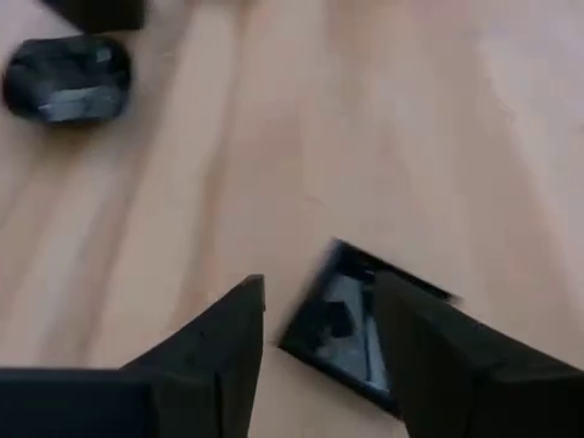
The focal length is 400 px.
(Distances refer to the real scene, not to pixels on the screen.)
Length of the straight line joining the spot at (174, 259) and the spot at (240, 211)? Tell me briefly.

About 2 in.

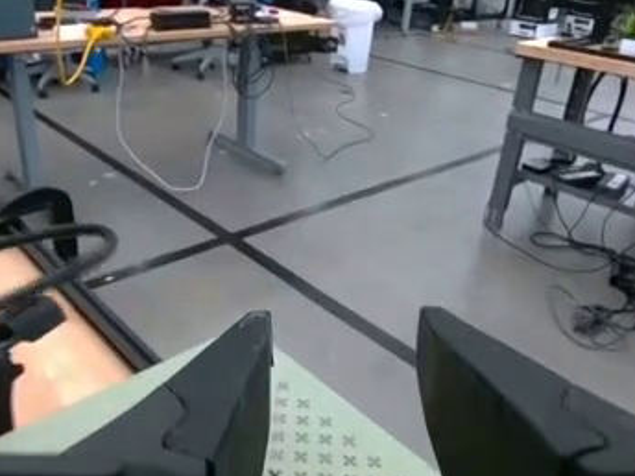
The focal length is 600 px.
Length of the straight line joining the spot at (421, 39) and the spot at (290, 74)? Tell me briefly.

About 87 in.

